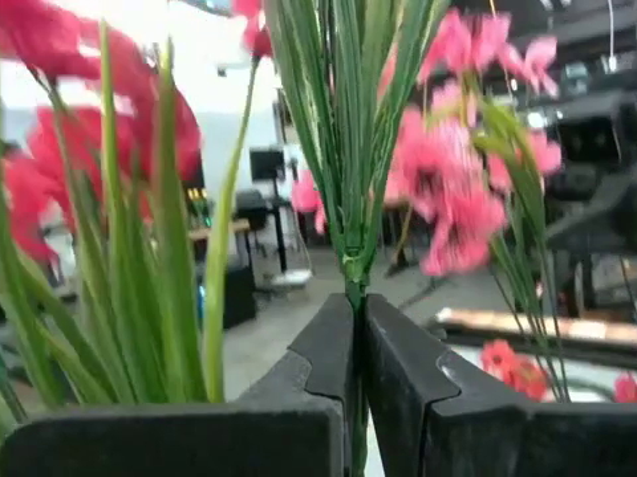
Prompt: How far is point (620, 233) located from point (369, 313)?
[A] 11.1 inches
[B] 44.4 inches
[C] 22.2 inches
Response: [A]

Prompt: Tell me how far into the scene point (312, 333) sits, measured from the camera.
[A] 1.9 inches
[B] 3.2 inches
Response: [B]

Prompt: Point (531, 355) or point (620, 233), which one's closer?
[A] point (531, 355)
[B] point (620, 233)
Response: [B]

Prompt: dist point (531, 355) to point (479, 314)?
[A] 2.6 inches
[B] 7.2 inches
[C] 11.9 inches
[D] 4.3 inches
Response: [B]

